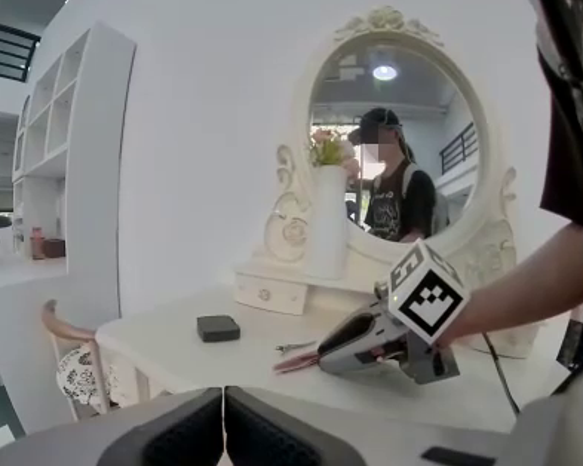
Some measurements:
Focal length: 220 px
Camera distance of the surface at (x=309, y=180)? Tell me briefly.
Its depth is about 55.1 cm.
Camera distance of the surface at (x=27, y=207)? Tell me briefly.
Its depth is about 74.5 cm.
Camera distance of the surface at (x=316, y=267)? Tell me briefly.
Its depth is about 49.8 cm.
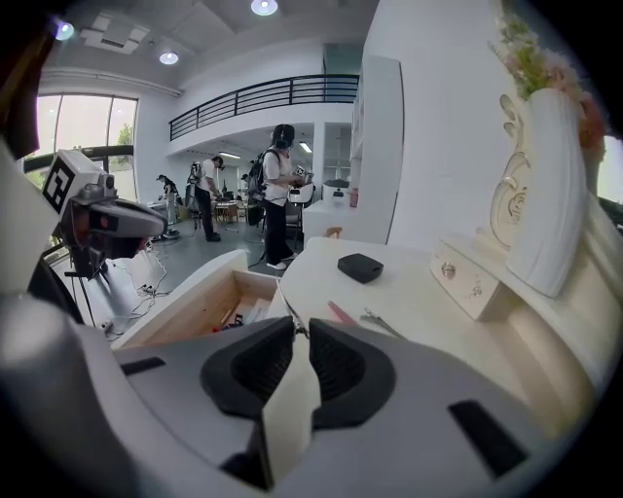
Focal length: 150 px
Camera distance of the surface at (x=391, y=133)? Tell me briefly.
Its depth is about 68.8 cm.
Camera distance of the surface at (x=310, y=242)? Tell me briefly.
Its depth is about 41.2 cm.
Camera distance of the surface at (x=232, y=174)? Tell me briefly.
Its depth is about 420.5 cm.
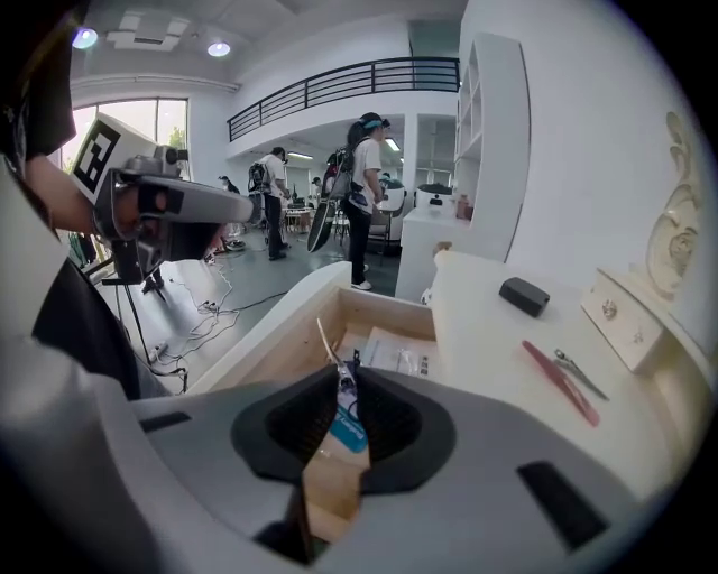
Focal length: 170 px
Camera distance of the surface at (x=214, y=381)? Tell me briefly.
Its depth is about 12.6 cm.
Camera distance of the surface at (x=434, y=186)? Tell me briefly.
Its depth is about 201.5 cm.
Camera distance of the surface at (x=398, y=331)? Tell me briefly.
Its depth is about 30.7 cm.
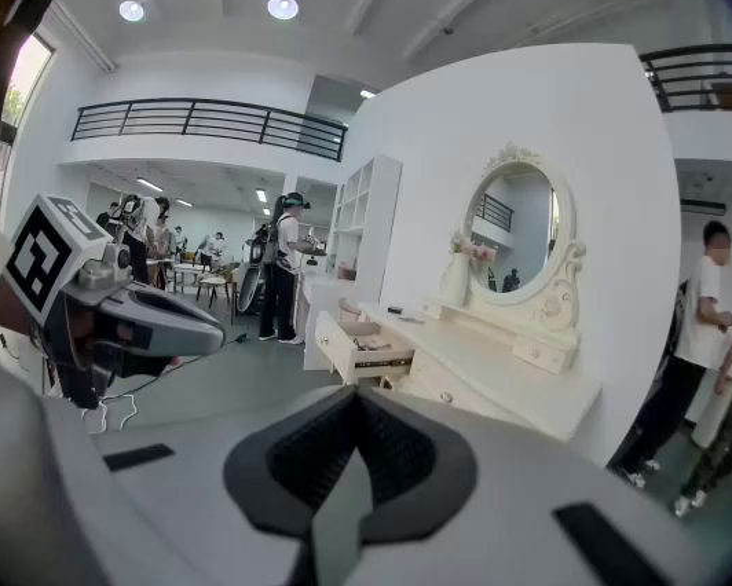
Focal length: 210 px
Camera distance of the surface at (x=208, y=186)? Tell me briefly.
Its depth is about 339.1 cm.
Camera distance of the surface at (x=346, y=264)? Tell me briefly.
Its depth is about 217.5 cm.
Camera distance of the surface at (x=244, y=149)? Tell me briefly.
Its depth is about 288.2 cm.
